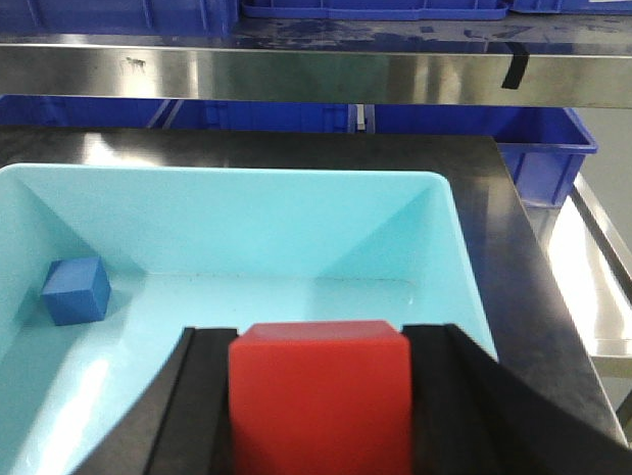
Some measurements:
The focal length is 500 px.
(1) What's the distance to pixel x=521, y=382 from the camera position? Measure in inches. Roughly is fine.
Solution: 3 inches
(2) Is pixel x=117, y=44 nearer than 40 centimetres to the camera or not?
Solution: no
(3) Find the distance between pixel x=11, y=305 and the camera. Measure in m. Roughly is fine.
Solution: 0.36 metres
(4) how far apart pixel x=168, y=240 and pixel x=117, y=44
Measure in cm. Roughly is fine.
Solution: 28 centimetres
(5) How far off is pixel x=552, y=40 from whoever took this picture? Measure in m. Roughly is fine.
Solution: 0.58 metres
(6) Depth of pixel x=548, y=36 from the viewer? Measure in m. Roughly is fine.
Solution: 0.60 metres
